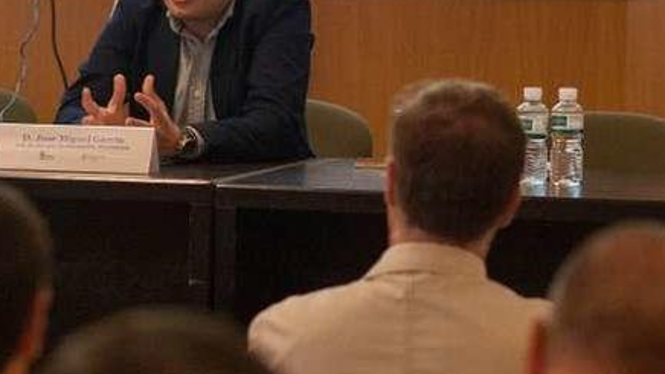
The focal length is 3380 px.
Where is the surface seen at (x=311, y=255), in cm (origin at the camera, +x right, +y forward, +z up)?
(-4, 624, -13)

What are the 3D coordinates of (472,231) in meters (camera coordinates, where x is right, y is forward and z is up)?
(0.17, 4.10, -0.05)

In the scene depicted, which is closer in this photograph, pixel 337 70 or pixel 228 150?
pixel 228 150

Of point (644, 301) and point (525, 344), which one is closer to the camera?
point (644, 301)

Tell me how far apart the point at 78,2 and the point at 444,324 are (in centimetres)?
723

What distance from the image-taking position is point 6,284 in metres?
2.55

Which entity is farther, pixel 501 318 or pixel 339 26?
pixel 339 26

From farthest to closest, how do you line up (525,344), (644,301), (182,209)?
1. (182,209)
2. (525,344)
3. (644,301)

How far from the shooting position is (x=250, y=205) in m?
5.79

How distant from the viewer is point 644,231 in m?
2.66

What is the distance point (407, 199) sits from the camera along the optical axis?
13.6ft

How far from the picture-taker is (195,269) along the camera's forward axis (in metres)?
5.83

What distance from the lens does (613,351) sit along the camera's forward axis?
2486 millimetres

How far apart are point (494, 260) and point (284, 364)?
2.32 meters

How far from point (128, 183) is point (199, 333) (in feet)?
13.8

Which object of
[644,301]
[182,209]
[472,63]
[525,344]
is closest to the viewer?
[644,301]

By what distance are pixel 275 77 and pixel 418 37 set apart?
11.4 feet

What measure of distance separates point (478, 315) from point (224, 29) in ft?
12.3

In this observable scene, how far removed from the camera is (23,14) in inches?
432

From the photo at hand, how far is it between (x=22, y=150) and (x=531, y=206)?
1042mm

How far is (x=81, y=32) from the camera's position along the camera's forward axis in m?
10.9

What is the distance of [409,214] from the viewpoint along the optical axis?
162 inches

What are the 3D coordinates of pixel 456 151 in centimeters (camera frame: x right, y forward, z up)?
(15, 419, 4)
